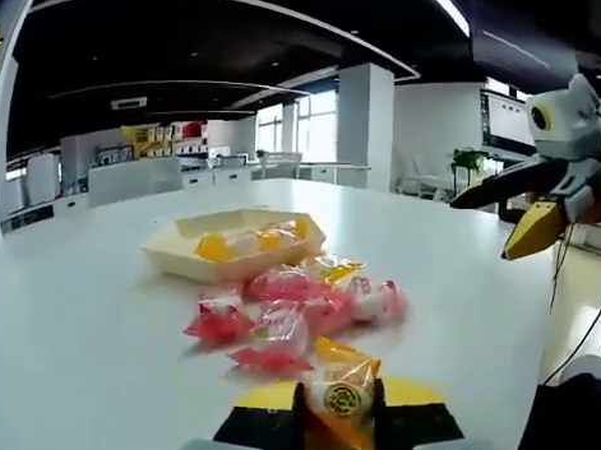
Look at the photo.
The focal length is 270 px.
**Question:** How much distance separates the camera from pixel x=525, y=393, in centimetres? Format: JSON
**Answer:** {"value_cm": 8.8}

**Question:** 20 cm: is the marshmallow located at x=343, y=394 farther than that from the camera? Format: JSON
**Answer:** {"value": false}

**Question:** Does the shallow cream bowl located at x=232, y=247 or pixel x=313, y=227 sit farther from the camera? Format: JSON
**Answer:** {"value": "pixel x=313, y=227"}

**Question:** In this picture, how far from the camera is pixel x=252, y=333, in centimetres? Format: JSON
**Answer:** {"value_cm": 16.5}

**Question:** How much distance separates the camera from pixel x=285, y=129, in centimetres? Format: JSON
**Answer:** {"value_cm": 544.5}

